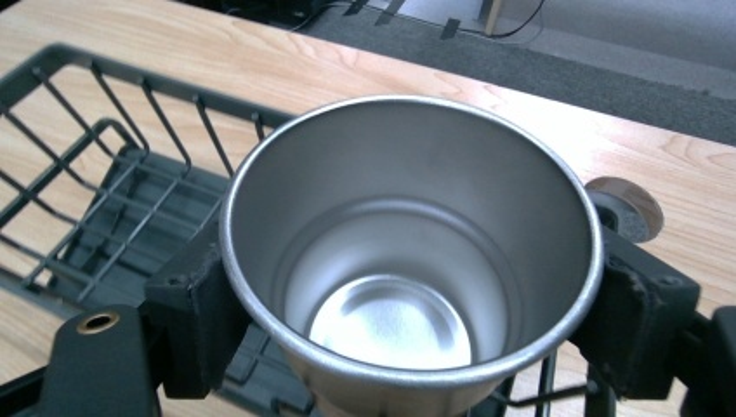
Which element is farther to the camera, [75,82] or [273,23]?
[273,23]

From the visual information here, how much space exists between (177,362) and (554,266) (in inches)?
3.00

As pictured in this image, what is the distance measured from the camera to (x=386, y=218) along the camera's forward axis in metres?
0.115

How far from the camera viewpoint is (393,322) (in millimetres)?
120

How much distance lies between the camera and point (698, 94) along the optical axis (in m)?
1.268

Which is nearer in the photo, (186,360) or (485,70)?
(186,360)

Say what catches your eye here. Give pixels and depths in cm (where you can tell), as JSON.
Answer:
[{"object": "steel cup", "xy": [408, 261], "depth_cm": 12.3}, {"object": "small round disc", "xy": [625, 204], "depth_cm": 26.0}, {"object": "basket", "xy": [105, 174]}]

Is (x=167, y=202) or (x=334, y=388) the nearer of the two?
(x=334, y=388)

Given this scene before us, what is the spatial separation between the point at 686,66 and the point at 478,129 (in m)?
1.749

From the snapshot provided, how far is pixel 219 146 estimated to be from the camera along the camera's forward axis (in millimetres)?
172

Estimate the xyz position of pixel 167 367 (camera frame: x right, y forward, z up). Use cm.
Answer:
(-3.6, 6.7, -2.9)

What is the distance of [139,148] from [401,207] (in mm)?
177

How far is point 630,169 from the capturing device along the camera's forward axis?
0.254 meters

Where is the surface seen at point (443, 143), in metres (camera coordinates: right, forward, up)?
(0.019, 0.094, 0.016)

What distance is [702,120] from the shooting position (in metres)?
1.204

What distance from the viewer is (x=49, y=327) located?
19.9cm

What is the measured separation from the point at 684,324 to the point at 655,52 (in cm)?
177.4

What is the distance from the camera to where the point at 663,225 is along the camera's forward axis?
232mm
